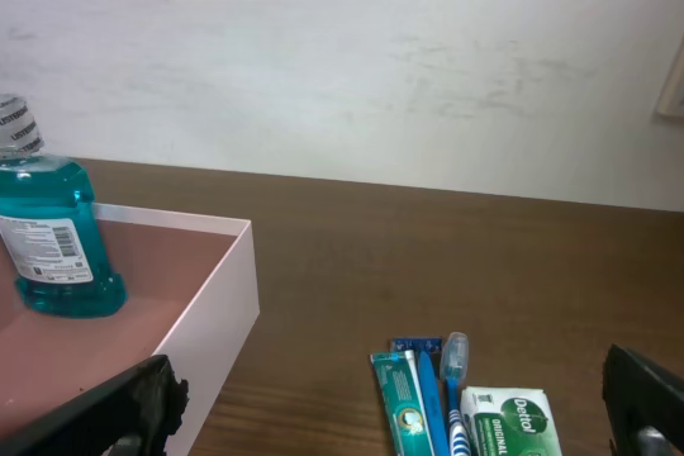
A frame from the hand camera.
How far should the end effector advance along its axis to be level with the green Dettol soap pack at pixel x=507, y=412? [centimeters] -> approx. 11.0 cm
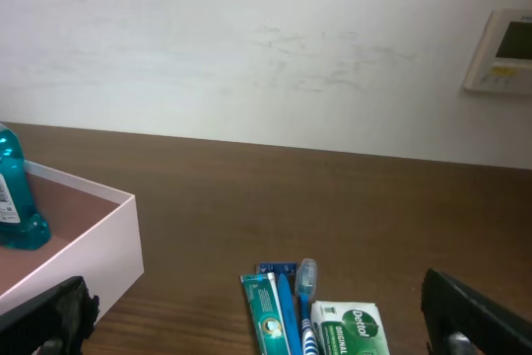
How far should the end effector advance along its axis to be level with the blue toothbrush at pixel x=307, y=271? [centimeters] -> approx. 16.9 cm
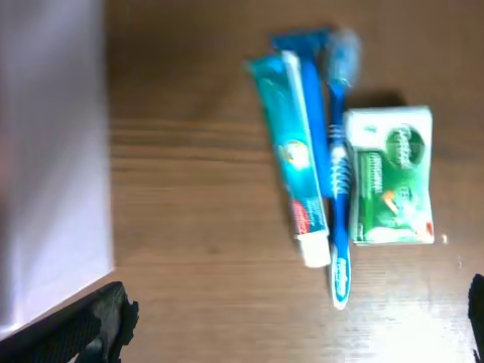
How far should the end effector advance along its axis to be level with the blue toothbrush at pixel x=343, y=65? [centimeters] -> approx. 15.8 cm
